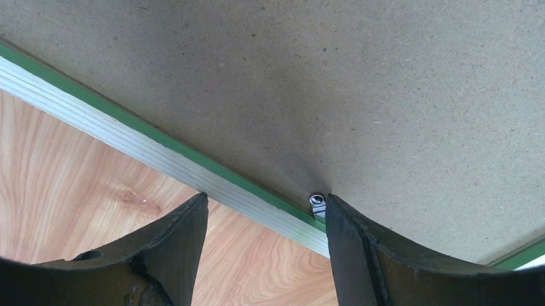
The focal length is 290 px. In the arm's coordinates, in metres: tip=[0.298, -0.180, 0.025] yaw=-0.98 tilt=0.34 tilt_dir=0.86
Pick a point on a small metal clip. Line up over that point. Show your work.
Small metal clip: at (317, 202)
Spot straight below the gripper: (266, 197)
Error right in the picture ≈ 0.027 m
Error up in the picture ≈ -0.005 m
Picture right, in the arm's axes = (cos(yaw), sin(yaw)) = (cos(-0.98), sin(-0.98)) = (0.557, -0.830)
Picture up, in the arm's axes = (-sin(yaw), cos(yaw)) = (0.830, 0.557)
Move = error right × picture right + error up × picture up = 0.027 × (0.557, -0.830) + (-0.005) × (0.830, 0.557) = (0.011, -0.025) m
Goal = tip + move = (0.298, -0.180) + (0.011, -0.025) = (0.309, -0.205) m
Distance to move = √(0.011² + (-0.025)²) = 0.027 m
Lined up already (within 0.02 m)? 0.027 ≥ 0.02, so no
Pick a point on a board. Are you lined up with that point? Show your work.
Board: at (349, 88)
Spot straight below the gripper: (266, 197)
Error right in the picture ≈ 0.033 m
Error up in the picture ≈ 0.058 m
Picture right, in the arm's axes = (cos(yaw), sin(yaw)) = (cos(-0.98), sin(-0.98)) = (0.557, -0.830)
Picture up, in the arm's axes = (-sin(yaw), cos(yaw)) = (0.830, 0.557)
Move = error right × picture right + error up × picture up = 0.033 × (0.557, -0.830) + 0.058 × (0.830, 0.557) = (0.067, 0.005) m
Goal = tip + move = (0.298, -0.180) + (0.067, 0.005) = (0.365, -0.175) m
Distance to move = √(0.067² + 0.005²) = 0.067 m
Lined up (within 0.02 m)? 0.067 ≥ 0.02, so no
